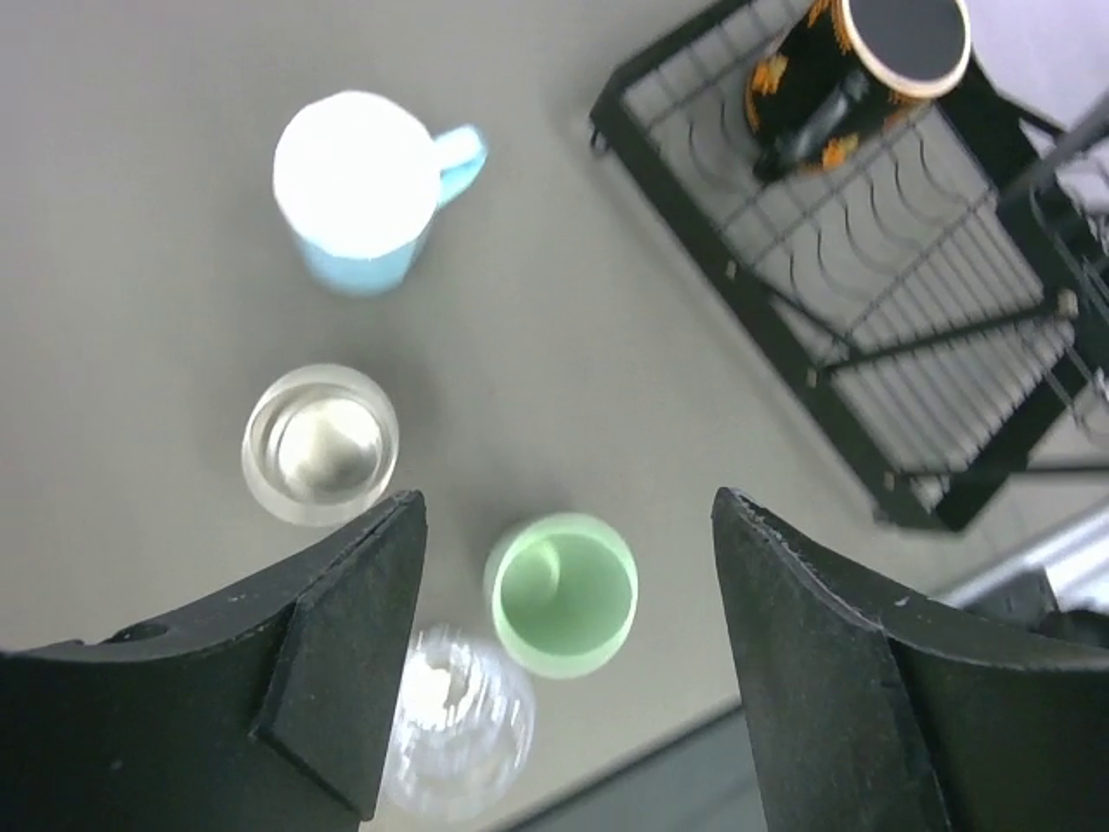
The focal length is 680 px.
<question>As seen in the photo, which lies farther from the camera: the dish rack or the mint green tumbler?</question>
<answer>dish rack</answer>
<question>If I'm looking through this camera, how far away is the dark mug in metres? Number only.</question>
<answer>0.421</answer>
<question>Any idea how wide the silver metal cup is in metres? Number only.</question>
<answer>0.078</answer>
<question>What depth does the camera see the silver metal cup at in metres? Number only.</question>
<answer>0.428</answer>
